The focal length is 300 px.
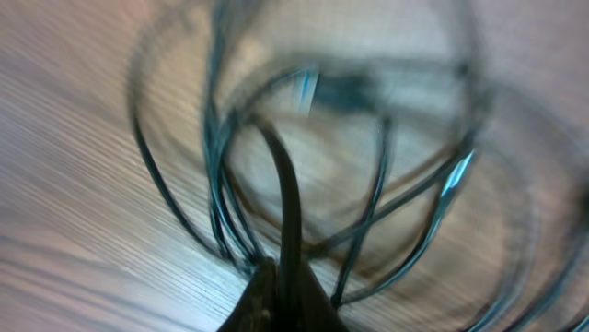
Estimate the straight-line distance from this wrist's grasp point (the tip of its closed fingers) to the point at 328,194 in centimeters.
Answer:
7.4

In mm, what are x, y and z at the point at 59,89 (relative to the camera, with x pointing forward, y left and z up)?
(177, 139, 45)

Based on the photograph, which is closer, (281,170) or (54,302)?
(281,170)

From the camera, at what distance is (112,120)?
0.175m

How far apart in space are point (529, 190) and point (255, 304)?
0.506 feet

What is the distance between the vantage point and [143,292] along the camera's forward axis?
0.187 m

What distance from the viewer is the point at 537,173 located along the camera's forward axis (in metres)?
0.148

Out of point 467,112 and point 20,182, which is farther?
point 20,182

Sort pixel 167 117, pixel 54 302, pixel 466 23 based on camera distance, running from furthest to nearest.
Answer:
1. pixel 54 302
2. pixel 167 117
3. pixel 466 23

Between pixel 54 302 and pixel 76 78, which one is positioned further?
pixel 54 302

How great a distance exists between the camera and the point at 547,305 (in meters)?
0.155

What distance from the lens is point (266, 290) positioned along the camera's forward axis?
71 mm

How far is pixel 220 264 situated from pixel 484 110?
166mm

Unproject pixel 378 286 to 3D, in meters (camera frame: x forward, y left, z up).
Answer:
(0.166, -0.049, -0.068)

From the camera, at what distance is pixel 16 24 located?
176 millimetres

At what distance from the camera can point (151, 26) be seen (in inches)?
6.49

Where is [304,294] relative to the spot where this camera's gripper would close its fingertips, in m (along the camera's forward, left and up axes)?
(-0.025, -0.003, 0.004)

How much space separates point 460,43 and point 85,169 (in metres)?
0.222

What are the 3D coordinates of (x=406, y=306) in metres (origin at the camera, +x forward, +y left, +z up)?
(0.165, -0.064, -0.079)

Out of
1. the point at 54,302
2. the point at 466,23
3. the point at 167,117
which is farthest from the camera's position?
the point at 54,302

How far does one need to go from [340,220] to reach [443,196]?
0.181 ft

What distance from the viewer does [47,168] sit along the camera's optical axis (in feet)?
0.607

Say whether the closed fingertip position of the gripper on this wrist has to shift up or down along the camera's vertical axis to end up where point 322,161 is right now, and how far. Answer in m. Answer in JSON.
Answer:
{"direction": "up", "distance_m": 0.036}

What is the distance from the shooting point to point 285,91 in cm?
15.9

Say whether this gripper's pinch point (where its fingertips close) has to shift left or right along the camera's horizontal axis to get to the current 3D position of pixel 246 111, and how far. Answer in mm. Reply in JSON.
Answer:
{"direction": "left", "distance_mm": 25}

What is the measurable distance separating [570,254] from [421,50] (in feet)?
0.421

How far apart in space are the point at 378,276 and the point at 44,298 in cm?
21.8
